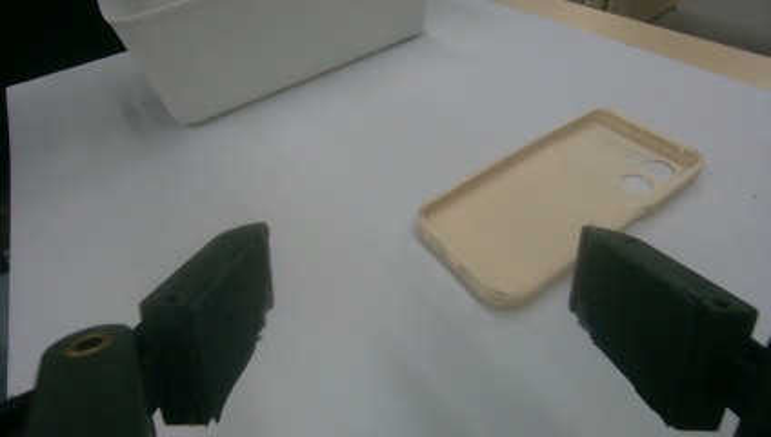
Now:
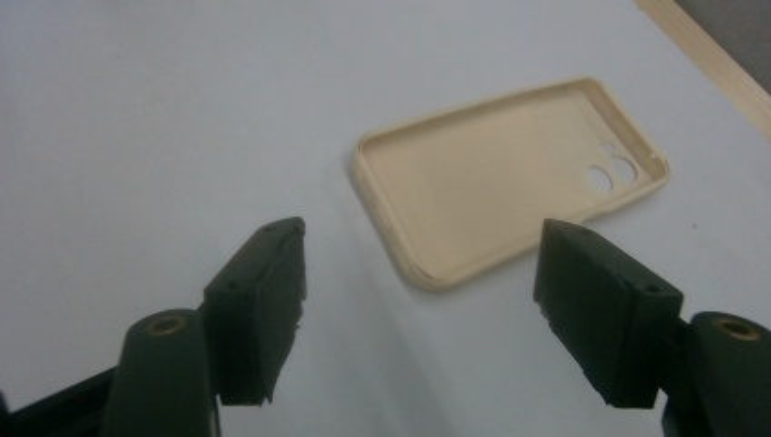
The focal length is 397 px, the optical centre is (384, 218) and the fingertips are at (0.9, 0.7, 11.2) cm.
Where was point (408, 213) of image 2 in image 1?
[473, 253]
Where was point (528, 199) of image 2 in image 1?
[573, 217]
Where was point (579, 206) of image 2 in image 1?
[623, 210]
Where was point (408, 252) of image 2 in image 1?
[480, 280]
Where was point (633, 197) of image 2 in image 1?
[673, 187]
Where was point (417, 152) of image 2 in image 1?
[468, 206]
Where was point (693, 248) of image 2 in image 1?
[763, 216]
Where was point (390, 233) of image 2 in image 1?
[462, 271]
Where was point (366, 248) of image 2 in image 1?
[447, 289]
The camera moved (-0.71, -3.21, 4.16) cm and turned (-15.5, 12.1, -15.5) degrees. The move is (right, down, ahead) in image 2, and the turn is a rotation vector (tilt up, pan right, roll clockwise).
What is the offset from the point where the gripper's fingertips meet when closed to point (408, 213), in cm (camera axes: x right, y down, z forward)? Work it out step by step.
Same point in image 1: (473, 253)
Lens distortion: small
Corrected for the turn = (473, 253) rotated by (15.5, -12.1, 15.5) degrees = (391, 157)
Shift in y = 157 - 213 = -56 px
Pixels from centre = 157 - 218 = -61 px
Depth = (focal length * move down - pixels from centre * move ahead) / shift = (397 * (-3.21) - (-61) * 4.16) / (-56) = (-1274.37 - (-253.76)) / (-56) = -1020.61 / (-56) = 18.2 cm
Right of the camera = (x - centre x) * depth / focal length = (408 - 384) * 18.2 / 397 = 1.1 cm
Down from the camera = (y - centre y) * depth / focal length = (213 - 218) * 18.2 / 397 = -0.2 cm
From the fingertips = (right, down, depth) - fingertips = (1.1, -0.2, 18.2) - (0.9, 0.7, 11.2) = (0.2, -0.9, 7.0) cm
Would the fingertips close on that exact spot? no
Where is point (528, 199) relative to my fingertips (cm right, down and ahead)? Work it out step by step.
Same point in image 1: (573, 217)
Lens distortion: small
Corrected for the turn = (573, 217) rotated by (15.5, -12.1, 15.5) degrees = (490, 150)
Shift in y = 150 - 199 = -49 px
Pixels from centre = 150 - 218 = -68 px
Depth = (focal length * move down - pixels from centre * move ahead) / shift = (397 * (-3.21) - (-68) * 4.16) / (-49) = (-1274.37 - (-282.88)) / (-49) = -991.49 / (-49) = 20.2 cm
Right of the camera = (x - centre x) * depth / focal length = (528 - 384) * 20.2 / 397 = 7.3 cm
Down from the camera = (y - centre y) * depth / focal length = (199 - 218) * 20.2 / 397 = -1.0 cm
From the fingertips = (right, down, depth) - fingertips = (7.3, -1.0, 20.2) - (0.9, 0.7, 11.2) = (6.4, -1.7, 9.0) cm
Would the fingertips close on that exact spot? no
